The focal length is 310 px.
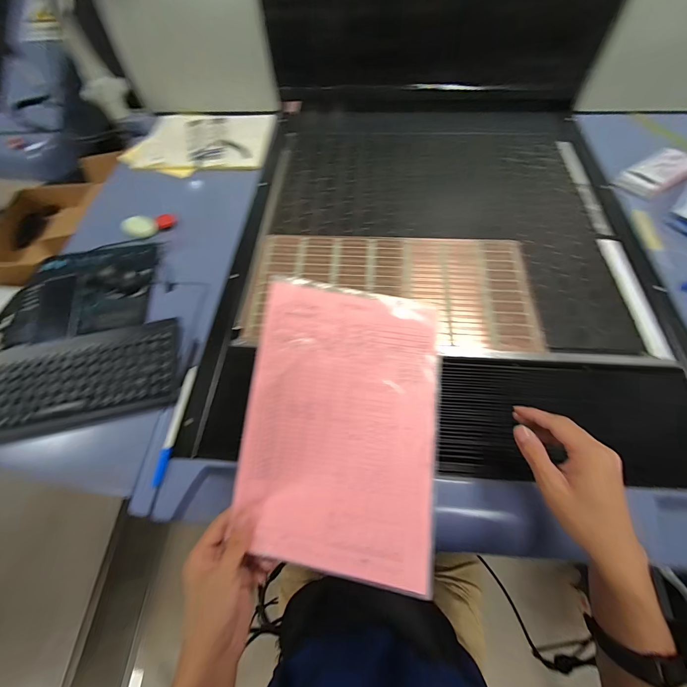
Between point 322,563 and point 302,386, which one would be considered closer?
point 322,563

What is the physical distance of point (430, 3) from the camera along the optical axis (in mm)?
1263

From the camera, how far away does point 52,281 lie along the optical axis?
59.7 centimetres

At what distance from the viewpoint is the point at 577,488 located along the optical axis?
29.7cm

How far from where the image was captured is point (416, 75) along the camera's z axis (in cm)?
143.8

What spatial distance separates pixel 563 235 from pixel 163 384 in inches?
30.31

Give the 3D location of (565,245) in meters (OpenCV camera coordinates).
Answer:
(0.431, -0.190, 0.610)

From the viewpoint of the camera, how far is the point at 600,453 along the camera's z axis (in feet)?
0.98

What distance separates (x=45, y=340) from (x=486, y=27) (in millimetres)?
1768

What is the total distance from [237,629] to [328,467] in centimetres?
16.9

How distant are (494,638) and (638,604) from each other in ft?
3.93

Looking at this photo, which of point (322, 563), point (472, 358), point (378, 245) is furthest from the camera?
point (378, 245)

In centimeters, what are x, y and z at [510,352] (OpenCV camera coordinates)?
(27.3, 1.5, 51.4)

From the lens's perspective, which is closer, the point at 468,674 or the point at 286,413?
the point at 286,413

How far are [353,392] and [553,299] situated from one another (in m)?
0.45

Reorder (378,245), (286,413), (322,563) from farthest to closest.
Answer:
(378,245) > (286,413) > (322,563)

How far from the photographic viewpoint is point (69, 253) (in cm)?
67.7

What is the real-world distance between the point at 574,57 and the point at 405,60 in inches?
26.68

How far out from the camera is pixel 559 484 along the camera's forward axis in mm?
306

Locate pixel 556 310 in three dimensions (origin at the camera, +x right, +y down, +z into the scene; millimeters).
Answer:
(387, -60, 572)

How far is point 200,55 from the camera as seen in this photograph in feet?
2.74

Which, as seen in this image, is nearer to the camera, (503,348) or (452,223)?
(503,348)

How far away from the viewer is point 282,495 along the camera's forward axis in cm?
34.3
